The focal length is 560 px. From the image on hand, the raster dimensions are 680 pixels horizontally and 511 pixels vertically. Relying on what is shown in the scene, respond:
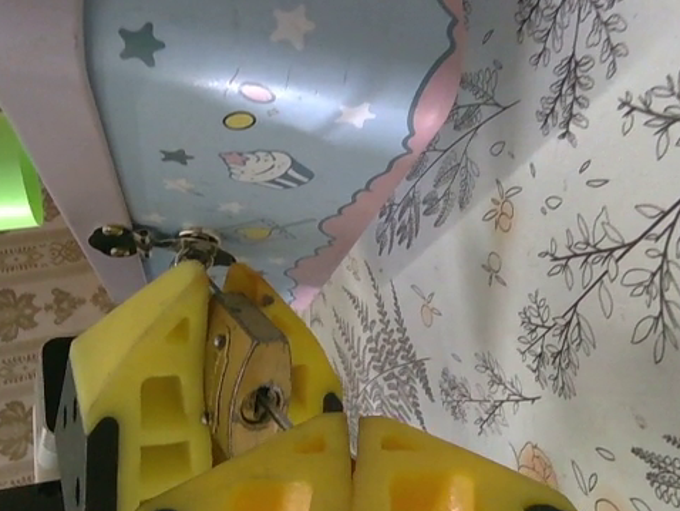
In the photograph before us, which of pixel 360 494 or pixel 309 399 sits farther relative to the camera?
pixel 309 399

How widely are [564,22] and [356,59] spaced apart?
4.8cm

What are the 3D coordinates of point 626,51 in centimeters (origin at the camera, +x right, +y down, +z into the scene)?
(5.1, -3.6, 9.6)

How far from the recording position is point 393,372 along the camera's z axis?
23.9 centimetres

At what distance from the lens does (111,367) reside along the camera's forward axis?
0.113 m

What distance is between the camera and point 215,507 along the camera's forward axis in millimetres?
67

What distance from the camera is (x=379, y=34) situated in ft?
0.302

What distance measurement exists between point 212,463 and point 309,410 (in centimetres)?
2.4

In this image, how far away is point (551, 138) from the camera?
0.119 m

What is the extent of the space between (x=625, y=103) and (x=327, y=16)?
0.056m

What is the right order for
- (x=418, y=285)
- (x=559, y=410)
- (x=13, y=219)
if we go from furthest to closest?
1. (x=13, y=219)
2. (x=418, y=285)
3. (x=559, y=410)

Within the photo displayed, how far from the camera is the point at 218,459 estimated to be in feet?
0.391

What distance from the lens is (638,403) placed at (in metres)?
0.109

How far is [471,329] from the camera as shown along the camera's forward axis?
0.551ft

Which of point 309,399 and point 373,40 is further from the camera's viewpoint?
point 309,399

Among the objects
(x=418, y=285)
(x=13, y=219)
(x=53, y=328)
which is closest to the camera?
(x=418, y=285)

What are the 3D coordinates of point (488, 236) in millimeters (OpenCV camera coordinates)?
(40, -5, 150)

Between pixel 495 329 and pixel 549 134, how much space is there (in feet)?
0.192

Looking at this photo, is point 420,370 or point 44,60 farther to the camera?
point 420,370

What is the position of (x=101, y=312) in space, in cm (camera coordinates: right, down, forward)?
(-31.0, 7.4, 72.6)

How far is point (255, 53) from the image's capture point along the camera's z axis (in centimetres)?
9.0

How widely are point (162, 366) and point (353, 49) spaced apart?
0.241ft

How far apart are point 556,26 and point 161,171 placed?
8.9 cm
